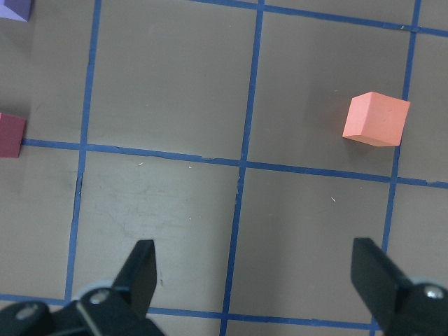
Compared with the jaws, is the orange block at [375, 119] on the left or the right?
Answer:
right
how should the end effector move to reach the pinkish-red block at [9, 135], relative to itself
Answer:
left: 0.322 m, up: 0.021 m and forward: 0.293 m
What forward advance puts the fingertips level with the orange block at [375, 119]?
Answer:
0.306 m
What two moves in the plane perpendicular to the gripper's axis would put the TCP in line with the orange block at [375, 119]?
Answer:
right: 0.180 m and up: 0.043 m
